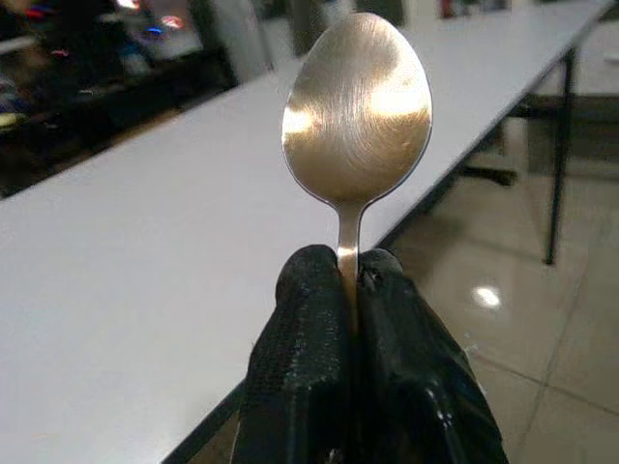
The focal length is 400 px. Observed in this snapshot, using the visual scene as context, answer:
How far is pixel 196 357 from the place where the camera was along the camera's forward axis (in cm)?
26.5

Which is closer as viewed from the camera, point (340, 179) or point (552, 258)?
point (340, 179)

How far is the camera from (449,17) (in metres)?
1.281

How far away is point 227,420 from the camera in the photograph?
23.5 cm

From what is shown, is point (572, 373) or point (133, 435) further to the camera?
point (572, 373)

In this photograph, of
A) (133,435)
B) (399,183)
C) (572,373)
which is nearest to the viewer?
(399,183)

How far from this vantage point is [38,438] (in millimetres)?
240

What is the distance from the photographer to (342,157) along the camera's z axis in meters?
0.113

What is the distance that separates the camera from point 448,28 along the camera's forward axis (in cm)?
93.5

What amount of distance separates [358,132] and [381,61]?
21mm

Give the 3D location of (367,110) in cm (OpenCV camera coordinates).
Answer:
(1.6, -3.4, 11.1)

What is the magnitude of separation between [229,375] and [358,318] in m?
0.191

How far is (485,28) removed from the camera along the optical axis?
0.907m

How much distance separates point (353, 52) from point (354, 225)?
5.0 centimetres

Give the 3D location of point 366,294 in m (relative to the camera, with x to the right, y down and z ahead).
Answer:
(0.011, 0.013, 0.081)

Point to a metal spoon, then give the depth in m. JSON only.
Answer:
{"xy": [357, 115], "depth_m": 0.112}

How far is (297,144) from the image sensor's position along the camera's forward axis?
0.388ft

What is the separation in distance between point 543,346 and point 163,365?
91.8 cm
